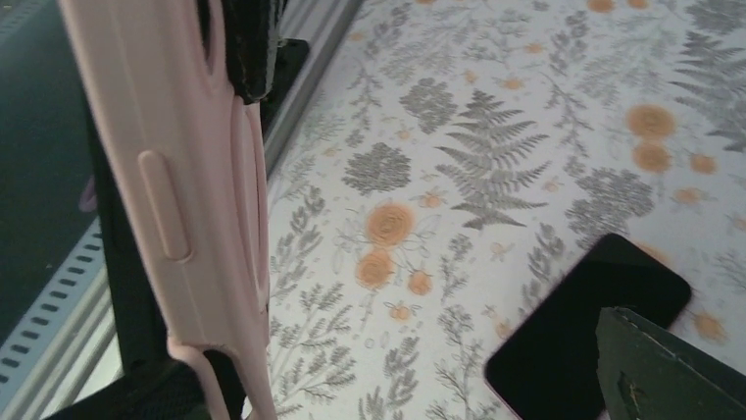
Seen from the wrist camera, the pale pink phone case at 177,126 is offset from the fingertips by 3cm left.
